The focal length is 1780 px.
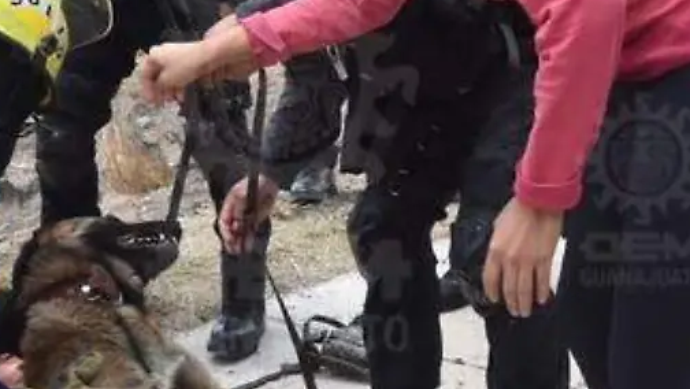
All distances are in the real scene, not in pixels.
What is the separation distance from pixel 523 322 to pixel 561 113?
128 centimetres

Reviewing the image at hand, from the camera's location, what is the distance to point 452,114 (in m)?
4.11

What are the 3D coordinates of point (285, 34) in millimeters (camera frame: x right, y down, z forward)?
(-115, -308, 3432)

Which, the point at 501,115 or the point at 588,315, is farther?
the point at 501,115

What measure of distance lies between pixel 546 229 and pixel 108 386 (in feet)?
4.56

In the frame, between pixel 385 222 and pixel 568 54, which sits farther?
pixel 385 222

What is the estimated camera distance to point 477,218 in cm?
397

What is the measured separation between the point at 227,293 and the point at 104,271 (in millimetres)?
1484

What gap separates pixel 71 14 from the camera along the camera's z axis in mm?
3888

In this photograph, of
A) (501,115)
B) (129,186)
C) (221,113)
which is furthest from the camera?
(129,186)

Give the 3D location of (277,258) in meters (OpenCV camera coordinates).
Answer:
(-0.24, 0.23, 6.42)

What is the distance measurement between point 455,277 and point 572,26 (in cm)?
206

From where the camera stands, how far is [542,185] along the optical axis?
2734 mm

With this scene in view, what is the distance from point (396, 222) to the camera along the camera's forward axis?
426cm

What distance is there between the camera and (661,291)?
2.91 meters

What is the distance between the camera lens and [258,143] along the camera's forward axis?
4480 mm

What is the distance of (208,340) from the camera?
549 cm

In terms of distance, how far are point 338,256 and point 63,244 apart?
245cm

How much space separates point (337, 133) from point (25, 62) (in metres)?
1.39

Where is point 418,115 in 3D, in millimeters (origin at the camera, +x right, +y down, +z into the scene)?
(168, -181, 4100)

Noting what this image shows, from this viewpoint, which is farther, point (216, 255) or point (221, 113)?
point (216, 255)

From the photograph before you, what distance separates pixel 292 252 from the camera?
6.50 metres

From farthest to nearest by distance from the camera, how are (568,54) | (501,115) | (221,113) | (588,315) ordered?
(221,113) > (501,115) > (588,315) > (568,54)
